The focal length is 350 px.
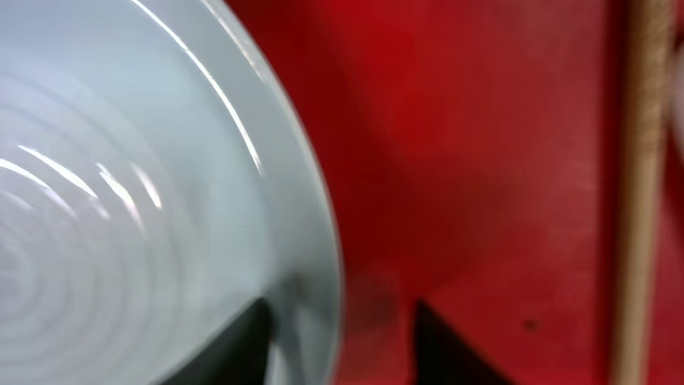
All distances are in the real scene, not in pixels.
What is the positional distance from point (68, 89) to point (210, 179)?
3.7 centimetres

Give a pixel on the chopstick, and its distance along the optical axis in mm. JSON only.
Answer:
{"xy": [641, 193], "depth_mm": 94}

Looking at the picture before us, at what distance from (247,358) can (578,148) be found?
100 mm

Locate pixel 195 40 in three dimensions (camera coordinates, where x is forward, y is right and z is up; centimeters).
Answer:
(7.6, -3.2, 3.4)

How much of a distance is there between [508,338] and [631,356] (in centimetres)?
3.9

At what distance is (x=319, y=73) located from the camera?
0.281 feet

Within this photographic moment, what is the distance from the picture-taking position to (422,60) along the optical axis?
8.6 centimetres

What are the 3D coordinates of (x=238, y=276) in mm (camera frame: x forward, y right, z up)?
(91, -27, -22)

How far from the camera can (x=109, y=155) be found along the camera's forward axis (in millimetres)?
83

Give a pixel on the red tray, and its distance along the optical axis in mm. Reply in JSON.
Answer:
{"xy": [482, 160], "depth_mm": 95}

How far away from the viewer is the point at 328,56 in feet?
0.277

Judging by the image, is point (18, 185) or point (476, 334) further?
point (476, 334)

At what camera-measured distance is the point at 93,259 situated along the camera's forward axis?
91 mm

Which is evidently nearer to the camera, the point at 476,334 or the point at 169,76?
the point at 169,76

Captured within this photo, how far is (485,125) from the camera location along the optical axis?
92mm

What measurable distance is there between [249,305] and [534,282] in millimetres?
86

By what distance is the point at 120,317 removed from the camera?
3.77 inches

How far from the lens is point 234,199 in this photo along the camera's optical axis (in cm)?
8.6
